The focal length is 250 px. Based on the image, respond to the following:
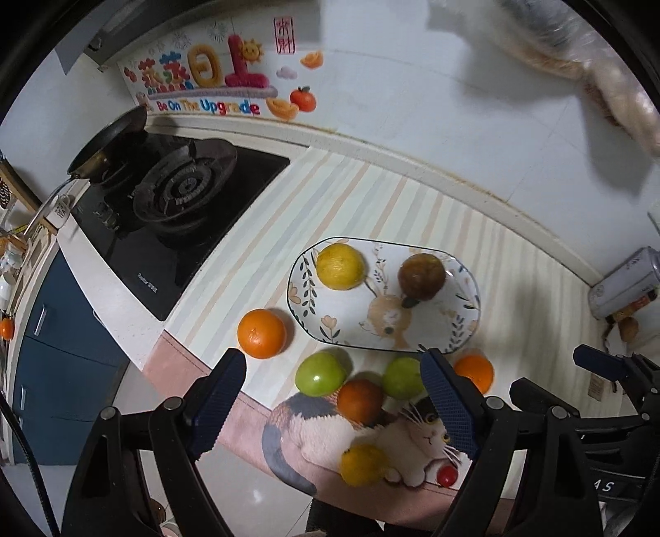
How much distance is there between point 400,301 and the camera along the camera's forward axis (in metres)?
0.354

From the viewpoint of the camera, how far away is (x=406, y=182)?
0.460 metres

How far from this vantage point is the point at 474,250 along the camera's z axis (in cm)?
39.7

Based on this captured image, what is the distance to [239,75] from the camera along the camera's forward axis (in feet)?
1.303

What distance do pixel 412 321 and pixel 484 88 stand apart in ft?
1.219

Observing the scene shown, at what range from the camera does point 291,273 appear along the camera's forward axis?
349 millimetres

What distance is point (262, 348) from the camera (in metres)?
0.295

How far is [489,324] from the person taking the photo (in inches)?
13.50

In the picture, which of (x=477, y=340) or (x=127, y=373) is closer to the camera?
(x=477, y=340)

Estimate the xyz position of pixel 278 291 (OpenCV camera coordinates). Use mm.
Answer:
(-79, 15, 371)

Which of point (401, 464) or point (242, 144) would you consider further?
point (242, 144)

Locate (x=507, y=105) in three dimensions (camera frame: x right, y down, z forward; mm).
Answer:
(261, -260, 239)

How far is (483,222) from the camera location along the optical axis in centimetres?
42.3

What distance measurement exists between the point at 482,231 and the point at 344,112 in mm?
349

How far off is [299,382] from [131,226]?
1.663 feet

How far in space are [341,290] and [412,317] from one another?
0.356 ft

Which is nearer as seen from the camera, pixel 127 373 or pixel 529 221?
pixel 529 221

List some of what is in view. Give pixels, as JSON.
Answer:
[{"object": "gas hob", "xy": [182, 215]}]
